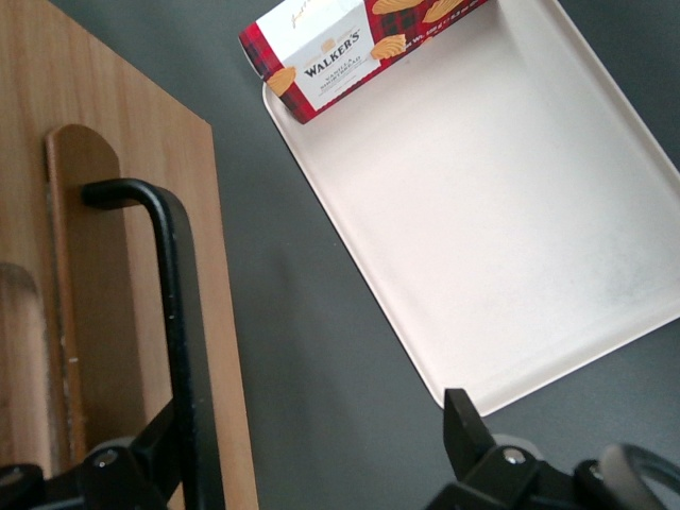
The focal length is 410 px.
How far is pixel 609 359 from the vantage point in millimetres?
348

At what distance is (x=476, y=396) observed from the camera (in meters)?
0.366

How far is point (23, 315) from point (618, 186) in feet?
1.346

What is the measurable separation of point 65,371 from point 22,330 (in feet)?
0.057

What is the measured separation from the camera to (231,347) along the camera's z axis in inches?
9.21

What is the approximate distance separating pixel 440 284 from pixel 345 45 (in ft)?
0.716

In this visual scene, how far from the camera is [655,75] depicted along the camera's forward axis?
1.137 ft

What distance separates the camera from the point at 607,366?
0.348 meters

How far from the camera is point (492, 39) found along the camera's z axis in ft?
1.219

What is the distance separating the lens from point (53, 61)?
0.501 ft

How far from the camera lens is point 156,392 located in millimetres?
166

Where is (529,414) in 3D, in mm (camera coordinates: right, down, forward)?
(163, 141, 359)

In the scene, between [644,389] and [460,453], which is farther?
[644,389]

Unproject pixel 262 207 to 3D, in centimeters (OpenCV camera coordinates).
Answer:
(-8.2, -4.8, 41.0)

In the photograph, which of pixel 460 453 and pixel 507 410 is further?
pixel 507 410

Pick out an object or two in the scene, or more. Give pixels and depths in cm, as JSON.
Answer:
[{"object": "handle bar", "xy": [176, 318], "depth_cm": 12.2}]

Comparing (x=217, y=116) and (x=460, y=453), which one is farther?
(x=217, y=116)

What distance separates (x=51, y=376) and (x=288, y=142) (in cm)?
31.0
